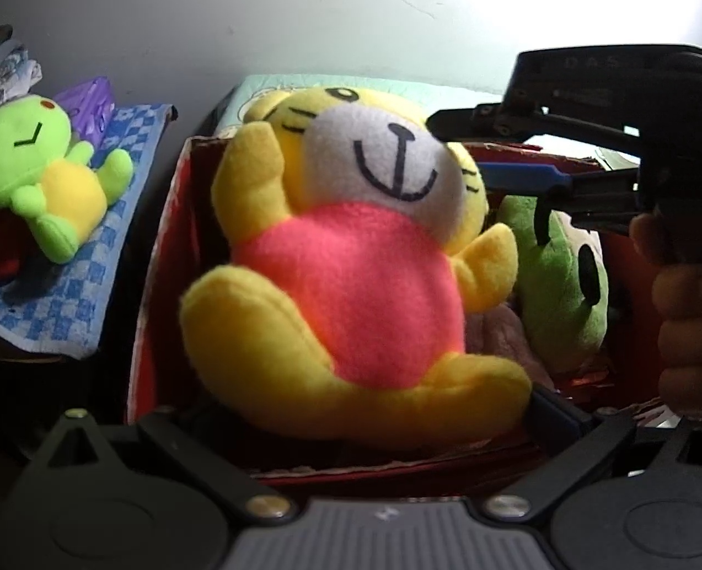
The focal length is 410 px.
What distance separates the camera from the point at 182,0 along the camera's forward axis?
46.6cm

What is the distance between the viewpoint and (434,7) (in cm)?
50.5

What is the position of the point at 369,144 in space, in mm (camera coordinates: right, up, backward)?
(6, 52, -146)

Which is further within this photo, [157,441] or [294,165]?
[294,165]

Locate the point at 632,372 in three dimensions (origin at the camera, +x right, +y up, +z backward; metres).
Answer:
(0.192, -0.061, -0.230)

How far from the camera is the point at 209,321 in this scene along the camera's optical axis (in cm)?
10.1

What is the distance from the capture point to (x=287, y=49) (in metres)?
0.553

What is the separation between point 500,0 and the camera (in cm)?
48.9

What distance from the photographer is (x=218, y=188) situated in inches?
5.18

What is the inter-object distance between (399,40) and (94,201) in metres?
0.485

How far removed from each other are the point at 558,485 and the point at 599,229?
175mm

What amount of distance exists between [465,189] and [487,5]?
540mm

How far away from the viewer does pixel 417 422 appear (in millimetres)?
115

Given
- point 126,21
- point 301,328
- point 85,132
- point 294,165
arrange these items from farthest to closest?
1. point 126,21
2. point 85,132
3. point 294,165
4. point 301,328

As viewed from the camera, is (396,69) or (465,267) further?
(396,69)

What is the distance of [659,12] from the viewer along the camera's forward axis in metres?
0.453

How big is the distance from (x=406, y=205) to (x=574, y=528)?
0.117m

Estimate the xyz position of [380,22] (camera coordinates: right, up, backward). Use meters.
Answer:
(0.036, 0.396, -0.526)

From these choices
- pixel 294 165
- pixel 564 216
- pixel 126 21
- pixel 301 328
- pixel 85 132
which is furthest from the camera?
pixel 126 21

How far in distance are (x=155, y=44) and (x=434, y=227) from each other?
61.6 centimetres

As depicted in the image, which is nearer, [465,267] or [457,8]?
[465,267]

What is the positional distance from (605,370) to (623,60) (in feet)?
0.715

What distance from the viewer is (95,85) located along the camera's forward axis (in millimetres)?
434
